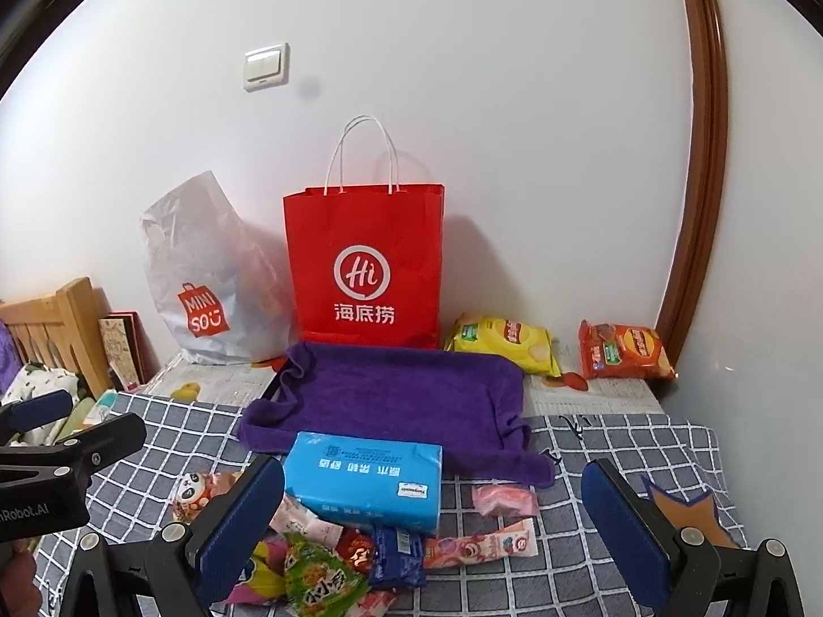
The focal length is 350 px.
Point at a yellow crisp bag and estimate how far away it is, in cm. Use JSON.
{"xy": [503, 341], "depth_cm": 55.5}
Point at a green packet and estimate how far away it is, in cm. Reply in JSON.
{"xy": [318, 583], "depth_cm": 21.8}
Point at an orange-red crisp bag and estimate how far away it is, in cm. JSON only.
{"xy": [624, 349], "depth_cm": 55.5}
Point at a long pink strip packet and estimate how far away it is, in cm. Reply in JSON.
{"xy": [483, 546], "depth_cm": 28.5}
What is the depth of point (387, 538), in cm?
27.2
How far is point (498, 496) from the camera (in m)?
0.328
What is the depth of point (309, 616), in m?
0.206
